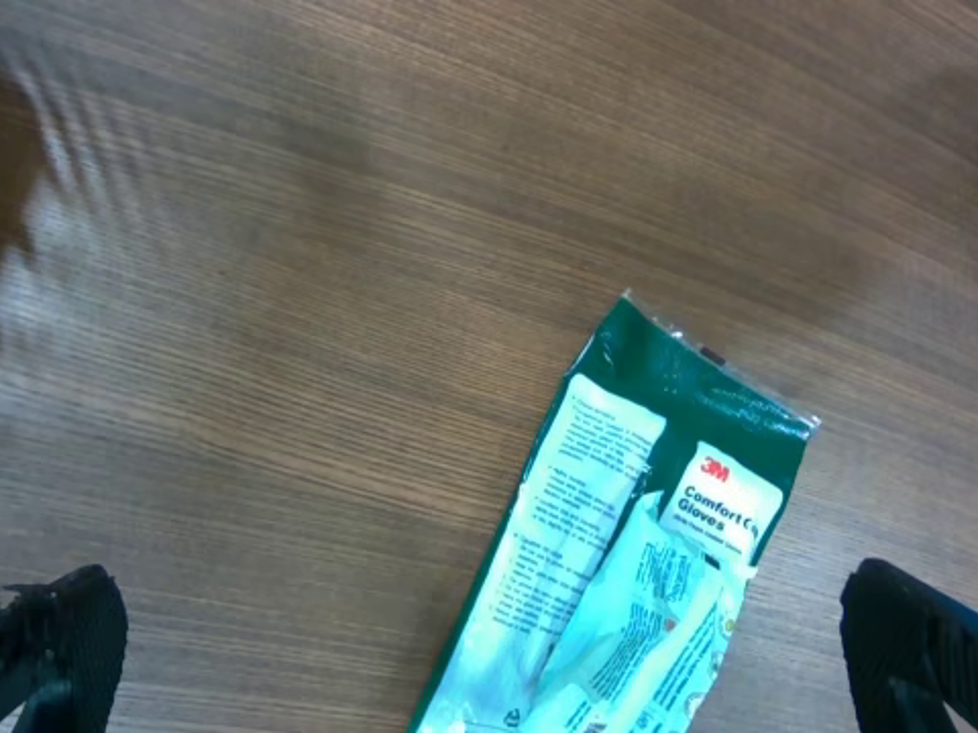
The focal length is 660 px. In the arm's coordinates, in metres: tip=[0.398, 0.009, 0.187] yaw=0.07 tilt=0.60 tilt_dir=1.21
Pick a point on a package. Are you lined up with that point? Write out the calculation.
Package: pixel (585, 648)
Spot straight below the gripper: (369, 480)
Offset right in the picture ≈ 0.091 m
Offset up in the picture ≈ -0.073 m
Picture right, in the arm's axes = (cos(yaw), sin(yaw)) = (cos(0.07), sin(0.07)) = (0.998, 0.070)
Picture up, in the arm's axes = (-sin(yaw), cos(yaw)) = (-0.070, 0.998)
Move = offset right · picture right + offset up · picture up = 0.091 · (0.998, 0.070) + (-0.073) · (-0.070, 0.998) = (0.096, -0.066) m
Goal = tip + move = (0.398, 0.009) + (0.096, -0.066) = (0.494, -0.057) m
Distance to move = √(0.096² + (-0.066)²) = 0.116 m
Lined up (within 0.02 m)? 0.116 ≥ 0.02, so no
